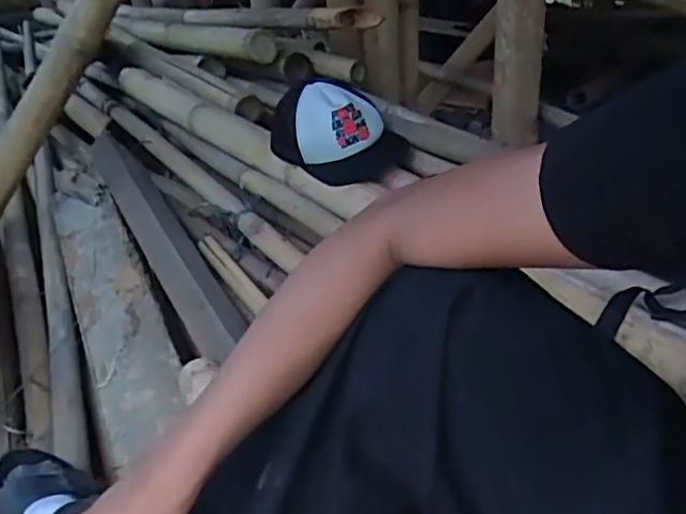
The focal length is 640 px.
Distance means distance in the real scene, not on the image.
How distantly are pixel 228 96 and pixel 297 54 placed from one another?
168 mm

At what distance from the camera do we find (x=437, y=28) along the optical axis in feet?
6.549

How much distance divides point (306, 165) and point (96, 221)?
0.369 metres

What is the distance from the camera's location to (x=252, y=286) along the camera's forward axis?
3.298 ft

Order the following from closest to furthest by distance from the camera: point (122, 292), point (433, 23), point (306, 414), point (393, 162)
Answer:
1. point (306, 414)
2. point (122, 292)
3. point (393, 162)
4. point (433, 23)

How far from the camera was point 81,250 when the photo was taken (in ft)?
3.428

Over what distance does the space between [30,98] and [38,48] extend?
142.6 cm

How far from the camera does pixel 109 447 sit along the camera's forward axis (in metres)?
0.762

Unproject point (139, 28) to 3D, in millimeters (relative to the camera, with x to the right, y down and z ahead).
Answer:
(-564, -634, 1727)

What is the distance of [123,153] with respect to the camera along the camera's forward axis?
4.142 feet

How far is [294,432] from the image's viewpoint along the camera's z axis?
42.1 centimetres

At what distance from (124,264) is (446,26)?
1.469 m

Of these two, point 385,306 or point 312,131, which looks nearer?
point 385,306

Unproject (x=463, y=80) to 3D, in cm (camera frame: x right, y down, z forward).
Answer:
(32.2, -47.2, 169.0)

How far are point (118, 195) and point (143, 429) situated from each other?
0.469 metres

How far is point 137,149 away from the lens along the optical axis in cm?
130.6

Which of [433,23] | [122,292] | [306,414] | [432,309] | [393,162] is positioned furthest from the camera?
[433,23]

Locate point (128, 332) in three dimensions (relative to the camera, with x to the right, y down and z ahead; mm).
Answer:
(-295, 103, 880)

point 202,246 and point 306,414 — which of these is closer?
point 306,414

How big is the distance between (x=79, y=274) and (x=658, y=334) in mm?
817

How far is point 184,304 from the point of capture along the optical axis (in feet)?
2.878

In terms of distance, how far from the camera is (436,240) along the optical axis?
0.385 meters

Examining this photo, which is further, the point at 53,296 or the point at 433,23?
the point at 433,23
